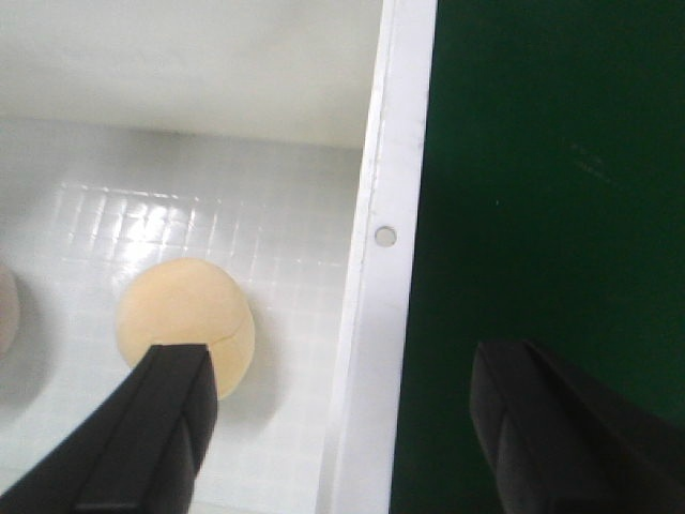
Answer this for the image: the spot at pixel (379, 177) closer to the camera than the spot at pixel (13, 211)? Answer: yes
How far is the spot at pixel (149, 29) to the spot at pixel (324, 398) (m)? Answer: roughly 0.249m
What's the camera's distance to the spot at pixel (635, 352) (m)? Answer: roughly 0.341m
